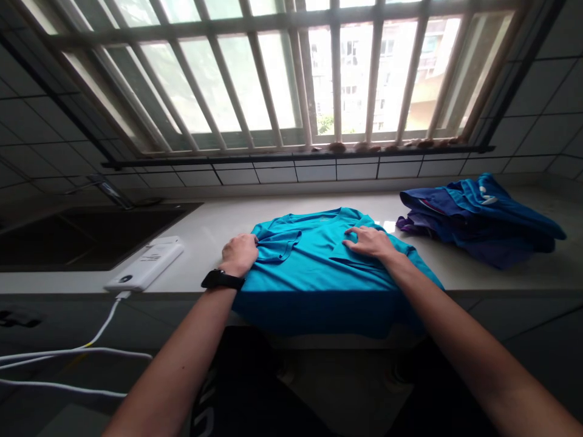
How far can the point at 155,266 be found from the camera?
0.45 m

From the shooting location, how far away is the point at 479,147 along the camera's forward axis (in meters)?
0.53

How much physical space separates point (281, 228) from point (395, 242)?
0.30 metres

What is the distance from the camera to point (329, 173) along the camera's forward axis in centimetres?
69.8

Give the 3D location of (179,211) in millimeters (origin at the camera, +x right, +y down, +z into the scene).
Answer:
(-426, -33, 838)

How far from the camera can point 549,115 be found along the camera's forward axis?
0.43 metres

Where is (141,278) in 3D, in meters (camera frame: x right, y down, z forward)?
(-0.284, 0.157, 0.424)

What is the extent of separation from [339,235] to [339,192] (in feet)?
1.14

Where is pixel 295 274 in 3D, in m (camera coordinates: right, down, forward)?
(0.010, 0.150, 0.383)

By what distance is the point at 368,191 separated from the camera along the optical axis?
73.3 centimetres

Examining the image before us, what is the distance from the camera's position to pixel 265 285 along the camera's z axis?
375mm

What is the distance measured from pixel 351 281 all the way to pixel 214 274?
0.789 ft

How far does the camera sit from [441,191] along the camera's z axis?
0.41 metres

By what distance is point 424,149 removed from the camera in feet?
1.89

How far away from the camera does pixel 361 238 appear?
398 mm

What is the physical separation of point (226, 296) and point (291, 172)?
574 millimetres

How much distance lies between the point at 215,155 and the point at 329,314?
747 mm

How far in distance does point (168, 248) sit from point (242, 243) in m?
0.22
